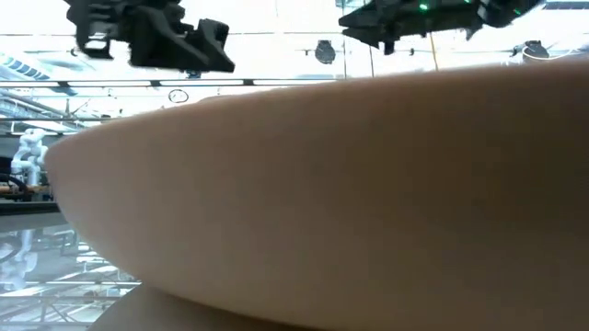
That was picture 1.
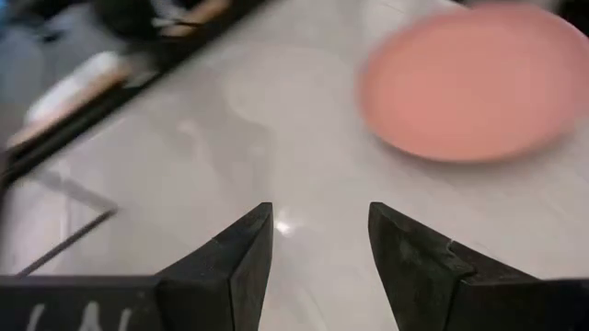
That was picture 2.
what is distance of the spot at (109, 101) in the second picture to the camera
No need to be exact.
Roughly 57cm

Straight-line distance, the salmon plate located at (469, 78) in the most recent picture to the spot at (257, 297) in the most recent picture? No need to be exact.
Roughly 32cm

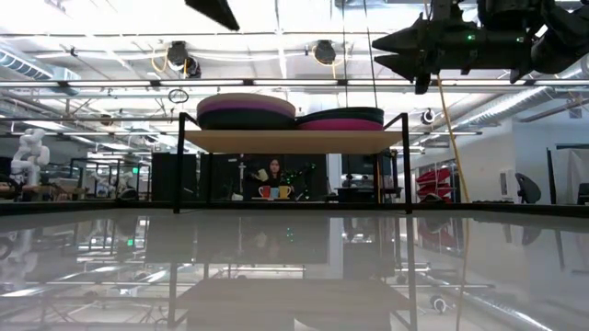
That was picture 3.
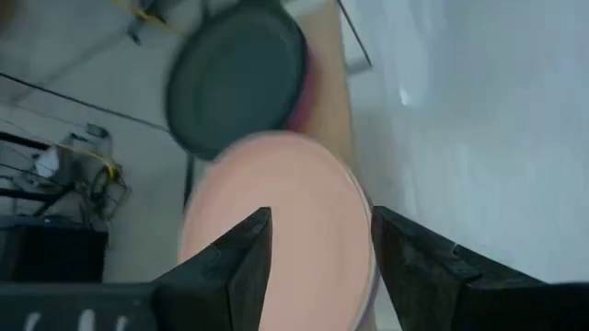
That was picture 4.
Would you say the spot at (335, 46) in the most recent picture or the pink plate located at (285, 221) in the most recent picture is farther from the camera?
The spot at (335, 46) in the most recent picture

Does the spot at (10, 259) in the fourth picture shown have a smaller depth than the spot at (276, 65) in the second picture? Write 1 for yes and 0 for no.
0

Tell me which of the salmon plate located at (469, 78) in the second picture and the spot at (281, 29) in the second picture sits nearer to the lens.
The salmon plate located at (469, 78) in the second picture

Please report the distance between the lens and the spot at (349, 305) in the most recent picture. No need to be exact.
Roughly 24cm

